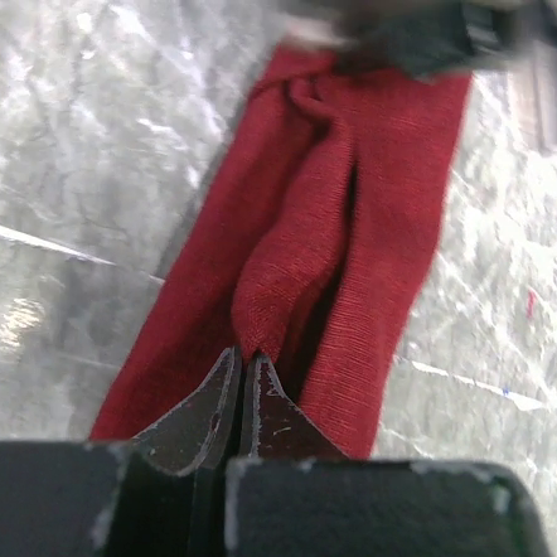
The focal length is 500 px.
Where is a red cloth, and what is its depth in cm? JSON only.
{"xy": [303, 264], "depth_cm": 17.3}
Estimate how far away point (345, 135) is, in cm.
19.3
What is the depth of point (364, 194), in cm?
19.3
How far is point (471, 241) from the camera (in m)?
0.238
